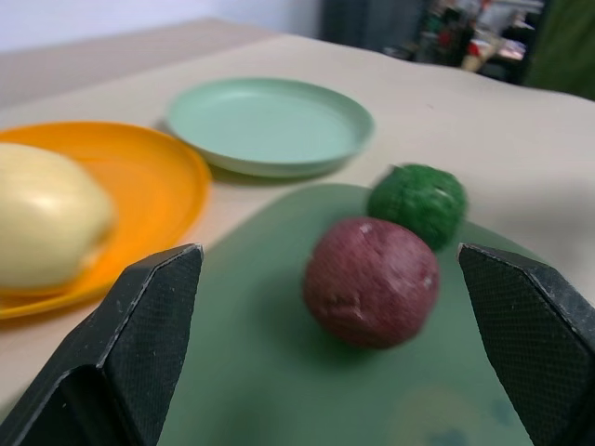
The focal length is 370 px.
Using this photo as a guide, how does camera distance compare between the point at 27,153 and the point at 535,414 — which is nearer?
the point at 535,414

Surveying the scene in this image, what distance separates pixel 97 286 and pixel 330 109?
302mm

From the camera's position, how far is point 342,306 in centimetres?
14.5

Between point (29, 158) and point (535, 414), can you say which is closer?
point (535, 414)

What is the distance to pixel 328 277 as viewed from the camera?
149 millimetres

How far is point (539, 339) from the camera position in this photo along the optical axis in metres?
0.07

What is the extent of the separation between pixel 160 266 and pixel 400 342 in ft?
0.36

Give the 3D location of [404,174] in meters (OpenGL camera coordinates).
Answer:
(0.062, 0.030, -0.214)

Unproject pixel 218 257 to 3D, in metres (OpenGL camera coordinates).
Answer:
(-0.046, -0.019, -0.215)

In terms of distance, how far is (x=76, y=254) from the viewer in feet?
0.57

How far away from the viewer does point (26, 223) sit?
0.16 meters

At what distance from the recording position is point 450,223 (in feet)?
0.66

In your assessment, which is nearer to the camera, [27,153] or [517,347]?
[517,347]

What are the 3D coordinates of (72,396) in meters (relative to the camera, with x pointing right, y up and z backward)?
(-0.034, -0.026, -0.054)

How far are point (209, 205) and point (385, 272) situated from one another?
0.15 m

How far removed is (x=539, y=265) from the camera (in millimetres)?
75

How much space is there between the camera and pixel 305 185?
0.945 feet

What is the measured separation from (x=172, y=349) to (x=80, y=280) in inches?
5.42

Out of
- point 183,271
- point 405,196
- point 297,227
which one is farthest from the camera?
point 297,227

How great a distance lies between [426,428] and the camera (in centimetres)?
14.7

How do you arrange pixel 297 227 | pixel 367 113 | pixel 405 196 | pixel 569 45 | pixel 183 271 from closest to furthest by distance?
1. pixel 183 271
2. pixel 405 196
3. pixel 297 227
4. pixel 367 113
5. pixel 569 45

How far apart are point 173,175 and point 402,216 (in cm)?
17.0
